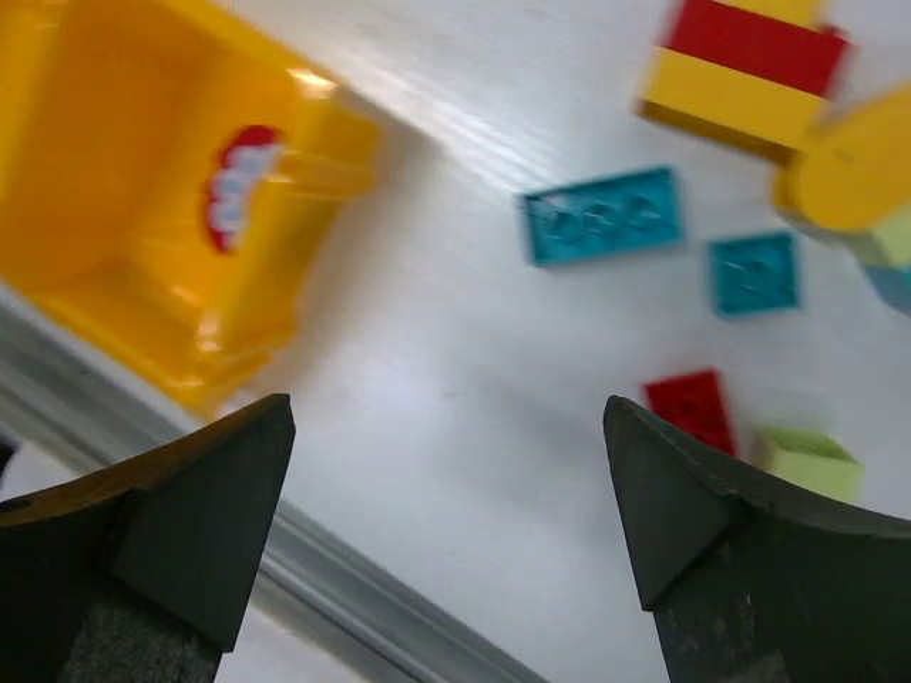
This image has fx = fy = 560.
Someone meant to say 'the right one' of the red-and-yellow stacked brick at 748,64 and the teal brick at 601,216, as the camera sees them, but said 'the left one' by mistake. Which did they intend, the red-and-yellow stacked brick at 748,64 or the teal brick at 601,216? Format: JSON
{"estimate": "the red-and-yellow stacked brick"}
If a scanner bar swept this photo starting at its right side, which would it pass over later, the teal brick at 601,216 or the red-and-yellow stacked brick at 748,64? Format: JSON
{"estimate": "the teal brick"}
